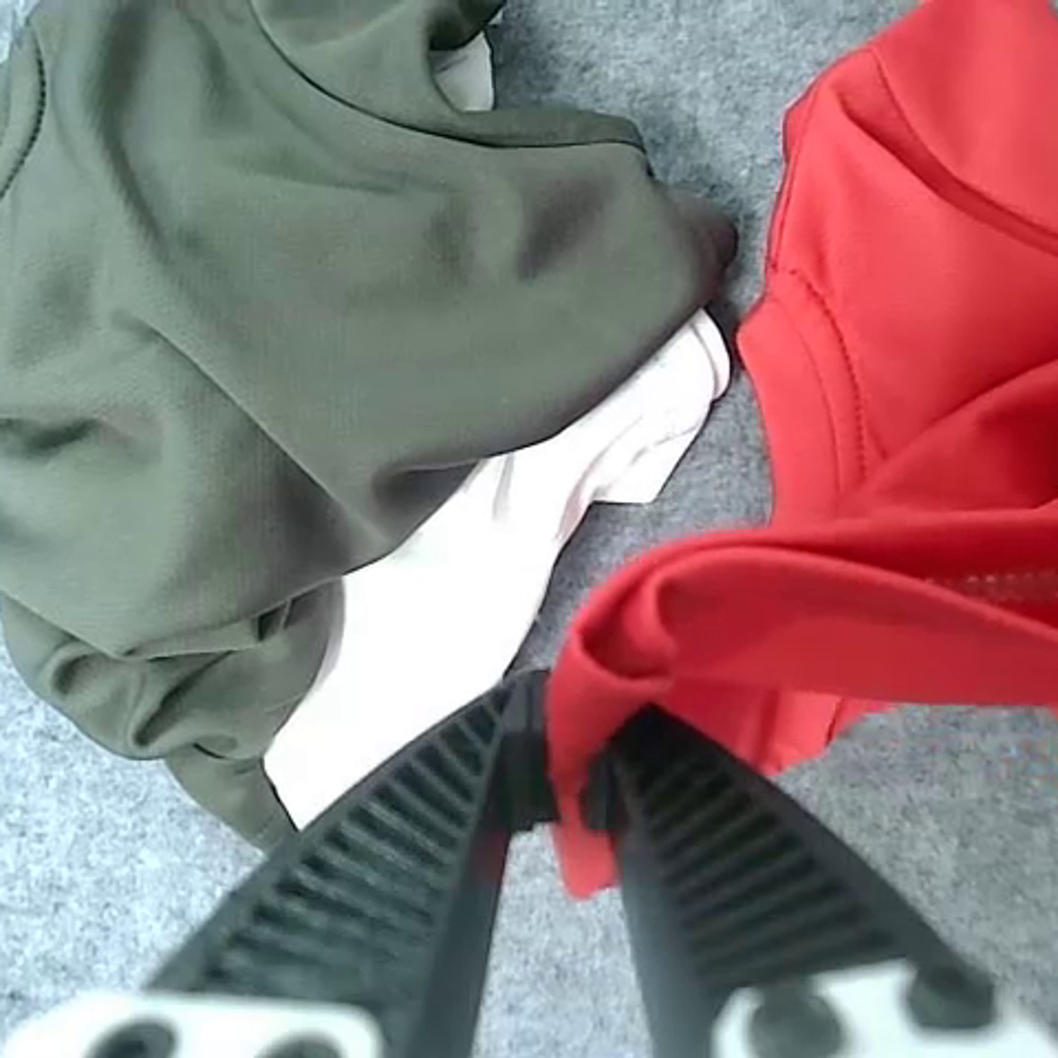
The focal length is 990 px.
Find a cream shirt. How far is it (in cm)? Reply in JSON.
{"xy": [481, 598], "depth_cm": 23.9}
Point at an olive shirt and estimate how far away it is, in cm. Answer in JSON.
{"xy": [274, 331], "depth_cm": 21.1}
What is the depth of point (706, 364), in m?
0.241
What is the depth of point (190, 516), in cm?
21.2
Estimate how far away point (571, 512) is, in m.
0.240
